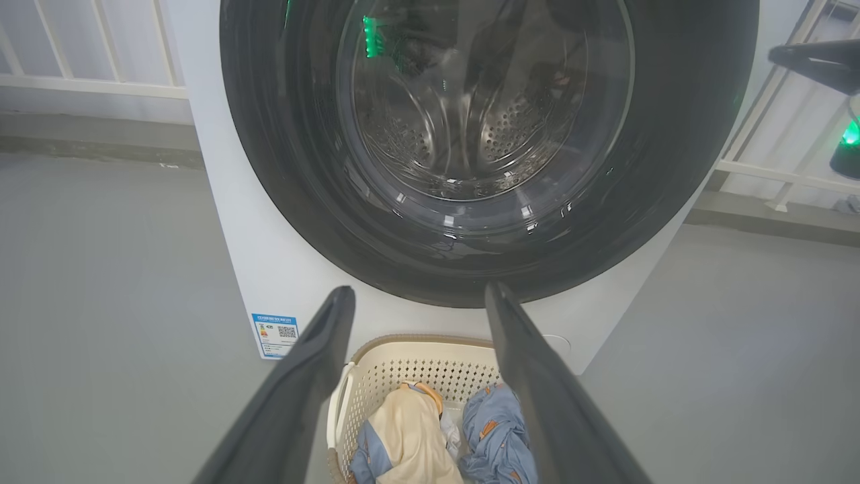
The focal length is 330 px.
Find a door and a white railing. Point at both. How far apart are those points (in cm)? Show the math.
Door: at (289, 169), depth ~ 33.2 cm
White railing: at (88, 83), depth ~ 101.3 cm
Gap in the image plane ~ 104.9 cm
Depth gap = 101.3 - 33.2 = 68.1 cm
Total distance = sqrt(gap in the image plane**2 + depth gap**2) = sqrt(104.9**2 + 68.1**2) = 125.1 cm
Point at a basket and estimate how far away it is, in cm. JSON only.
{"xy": [416, 366], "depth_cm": 51.2}
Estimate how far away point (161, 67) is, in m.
1.020
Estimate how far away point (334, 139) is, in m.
0.347
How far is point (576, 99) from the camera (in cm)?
35.2
